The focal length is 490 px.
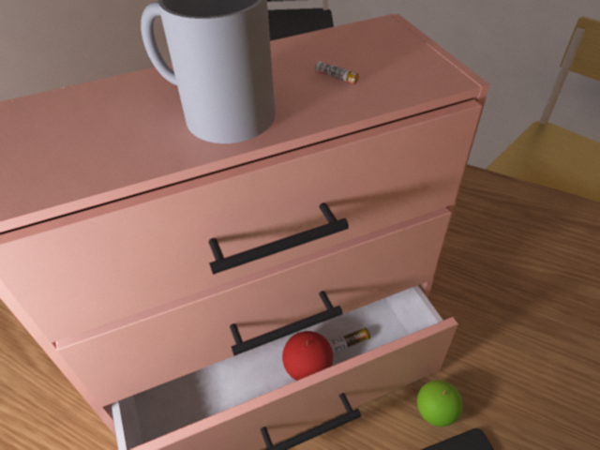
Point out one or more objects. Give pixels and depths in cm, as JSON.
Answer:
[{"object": "mug", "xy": [217, 65], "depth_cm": 35.9}, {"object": "battery", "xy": [350, 339], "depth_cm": 74.3}]

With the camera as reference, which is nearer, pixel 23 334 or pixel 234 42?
pixel 234 42

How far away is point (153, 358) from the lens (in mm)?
529

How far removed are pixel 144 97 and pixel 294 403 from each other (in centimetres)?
38.9

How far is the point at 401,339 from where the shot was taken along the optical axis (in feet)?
2.02

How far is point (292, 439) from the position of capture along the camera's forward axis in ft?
1.95

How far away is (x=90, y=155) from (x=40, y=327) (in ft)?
0.52

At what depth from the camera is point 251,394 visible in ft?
2.32

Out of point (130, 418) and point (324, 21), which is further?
point (324, 21)

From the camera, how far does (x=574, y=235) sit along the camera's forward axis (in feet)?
2.99

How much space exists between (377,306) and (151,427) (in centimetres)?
38.4

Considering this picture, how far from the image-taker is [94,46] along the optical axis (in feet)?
3.42

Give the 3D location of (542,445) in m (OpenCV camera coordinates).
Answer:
(0.326, 0.297, 0.660)

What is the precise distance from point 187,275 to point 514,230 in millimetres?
690

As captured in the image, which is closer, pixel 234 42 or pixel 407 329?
pixel 234 42

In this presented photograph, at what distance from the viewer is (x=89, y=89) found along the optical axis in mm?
474

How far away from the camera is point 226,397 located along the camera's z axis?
0.70m

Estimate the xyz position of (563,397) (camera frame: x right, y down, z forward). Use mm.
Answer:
(379, 248, 704)
